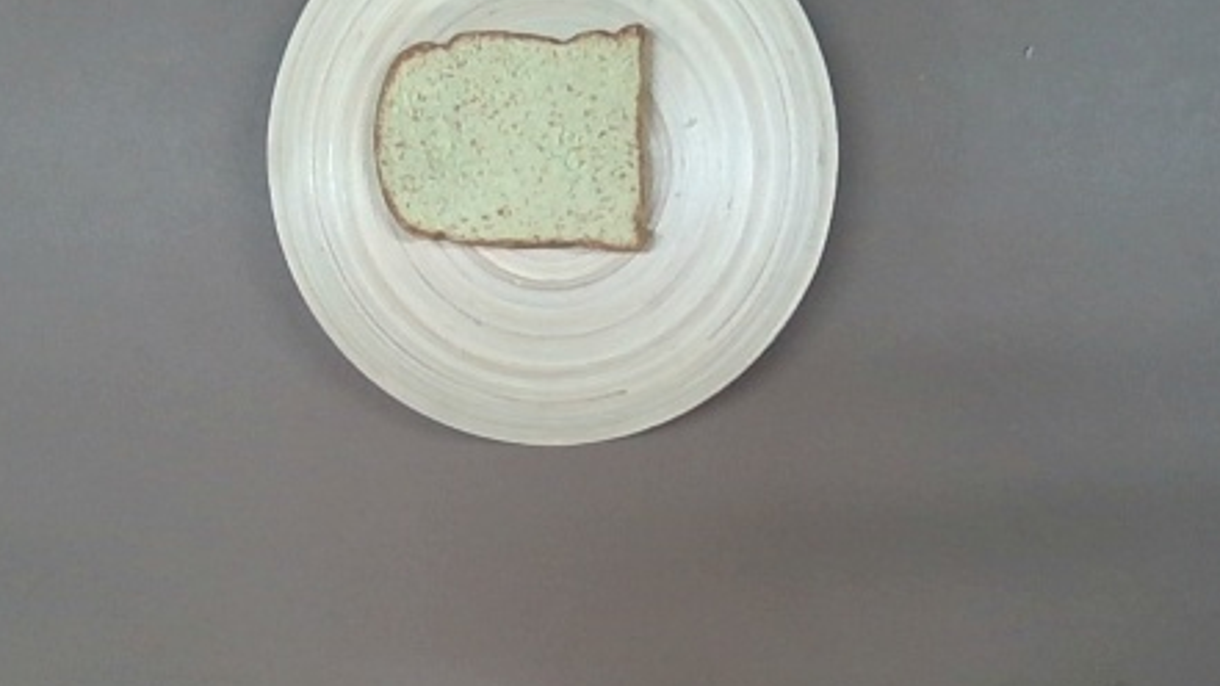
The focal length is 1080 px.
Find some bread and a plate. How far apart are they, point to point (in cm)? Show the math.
Bread: pixel (507, 131), depth ≈ 57.3 cm
Plate: pixel (557, 347), depth ≈ 60.3 cm
Difference across the image ≈ 11.6 cm
Depth difference = 60.3 − 57.3 = 3.0 cm
Total distance = √(difference across the image² + depth difference²) = √(11.6² + 3.0²) = 12.0 cm
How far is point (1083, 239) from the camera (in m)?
0.59
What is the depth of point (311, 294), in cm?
59.2
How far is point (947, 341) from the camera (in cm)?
60.9
